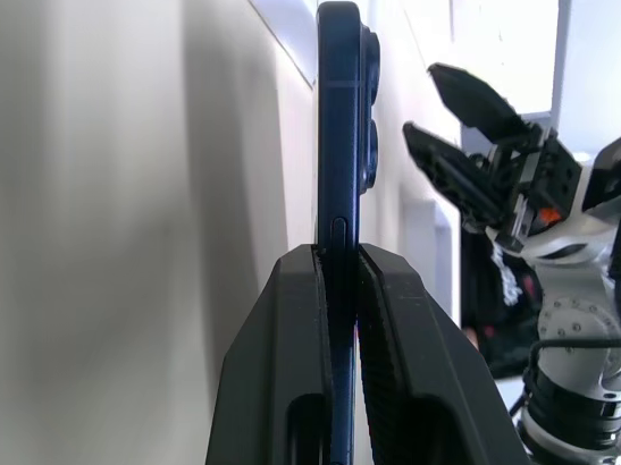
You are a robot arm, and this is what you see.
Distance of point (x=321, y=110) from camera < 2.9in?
no

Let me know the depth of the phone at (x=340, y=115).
96mm

